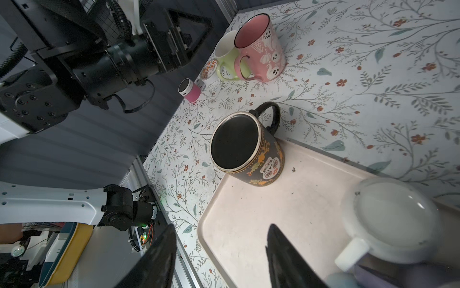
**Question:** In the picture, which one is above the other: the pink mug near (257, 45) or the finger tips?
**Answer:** the pink mug near (257, 45)

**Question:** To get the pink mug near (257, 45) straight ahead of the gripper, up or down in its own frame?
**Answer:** up

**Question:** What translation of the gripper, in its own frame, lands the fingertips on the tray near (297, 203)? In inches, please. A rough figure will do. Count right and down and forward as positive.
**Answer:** (5, 5, 5)

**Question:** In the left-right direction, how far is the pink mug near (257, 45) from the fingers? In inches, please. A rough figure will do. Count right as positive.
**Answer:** 3

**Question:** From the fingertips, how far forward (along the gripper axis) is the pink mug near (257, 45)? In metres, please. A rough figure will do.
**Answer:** 0.32

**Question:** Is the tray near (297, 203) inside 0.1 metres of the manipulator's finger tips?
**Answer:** nope

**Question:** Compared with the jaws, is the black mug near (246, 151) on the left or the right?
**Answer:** right

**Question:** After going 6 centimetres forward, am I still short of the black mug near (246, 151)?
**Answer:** yep

